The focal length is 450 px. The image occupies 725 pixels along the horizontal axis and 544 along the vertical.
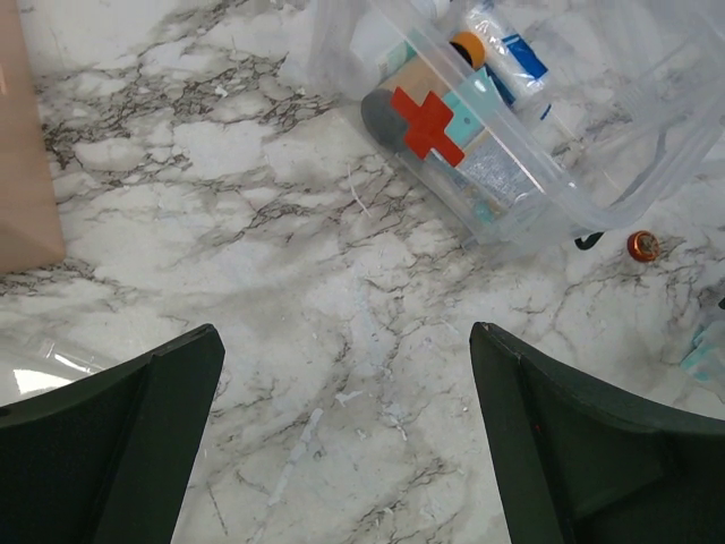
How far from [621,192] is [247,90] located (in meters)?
0.31

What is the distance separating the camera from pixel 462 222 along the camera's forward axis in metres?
0.32

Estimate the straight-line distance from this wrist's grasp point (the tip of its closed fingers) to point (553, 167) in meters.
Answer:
0.13

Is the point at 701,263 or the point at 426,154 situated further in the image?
the point at 701,263

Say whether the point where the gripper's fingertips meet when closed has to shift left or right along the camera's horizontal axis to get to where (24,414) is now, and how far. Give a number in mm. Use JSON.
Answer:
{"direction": "left", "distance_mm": 52}

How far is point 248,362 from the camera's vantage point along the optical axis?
0.28 metres

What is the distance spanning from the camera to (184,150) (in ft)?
0.95

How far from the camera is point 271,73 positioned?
31.4 cm

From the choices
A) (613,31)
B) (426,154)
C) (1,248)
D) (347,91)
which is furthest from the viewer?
(613,31)

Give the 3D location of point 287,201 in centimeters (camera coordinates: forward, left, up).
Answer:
(30.0, 5.4, 5.2)

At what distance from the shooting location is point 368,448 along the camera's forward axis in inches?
11.20

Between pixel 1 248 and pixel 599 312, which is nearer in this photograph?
pixel 1 248

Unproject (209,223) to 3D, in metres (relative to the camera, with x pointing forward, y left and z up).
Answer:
(0.285, 0.101, 0.035)

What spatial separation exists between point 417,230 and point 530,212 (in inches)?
3.57

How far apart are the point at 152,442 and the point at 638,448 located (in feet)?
0.31

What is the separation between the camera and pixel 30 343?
0.25m

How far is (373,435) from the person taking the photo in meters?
0.29

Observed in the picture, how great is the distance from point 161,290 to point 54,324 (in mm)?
60

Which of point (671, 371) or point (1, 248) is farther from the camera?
point (671, 371)

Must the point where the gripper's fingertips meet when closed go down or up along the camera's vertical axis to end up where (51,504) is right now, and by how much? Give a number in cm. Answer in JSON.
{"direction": "down", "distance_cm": 1.7}

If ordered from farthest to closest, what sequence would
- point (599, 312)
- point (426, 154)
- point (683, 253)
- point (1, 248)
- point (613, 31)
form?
point (613, 31) > point (683, 253) > point (599, 312) > point (426, 154) > point (1, 248)

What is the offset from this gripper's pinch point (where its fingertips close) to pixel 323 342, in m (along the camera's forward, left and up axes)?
(0.140, 0.021, -0.024)

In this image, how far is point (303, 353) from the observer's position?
0.935ft

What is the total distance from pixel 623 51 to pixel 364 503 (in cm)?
43.9

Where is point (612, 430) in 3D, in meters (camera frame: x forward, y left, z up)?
(0.066, -0.037, -0.023)

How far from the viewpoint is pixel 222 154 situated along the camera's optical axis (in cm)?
29.5

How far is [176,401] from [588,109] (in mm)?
399
